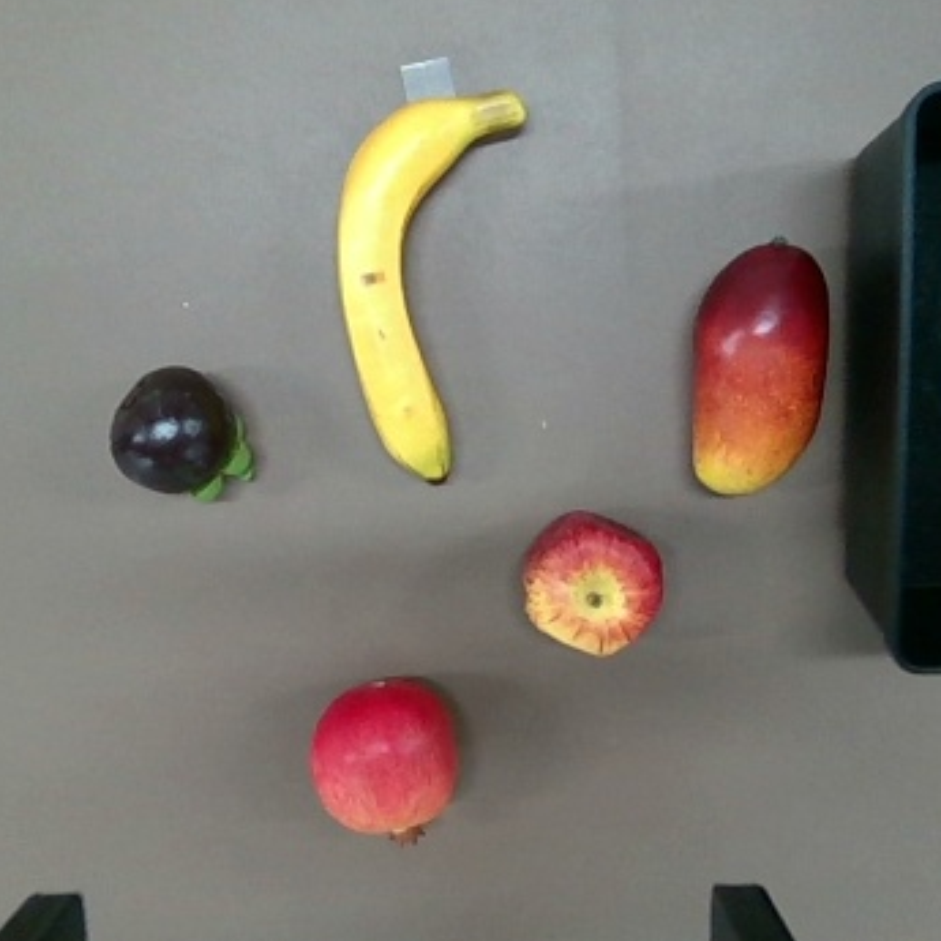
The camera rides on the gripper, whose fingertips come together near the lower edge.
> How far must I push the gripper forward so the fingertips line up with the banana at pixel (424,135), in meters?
0.349 meters
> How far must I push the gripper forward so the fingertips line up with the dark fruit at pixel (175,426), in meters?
0.348 meters
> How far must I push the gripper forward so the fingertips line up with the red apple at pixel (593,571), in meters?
0.344 meters
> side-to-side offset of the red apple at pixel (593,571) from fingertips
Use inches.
right 2.7 inches
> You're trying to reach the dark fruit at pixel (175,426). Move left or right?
left
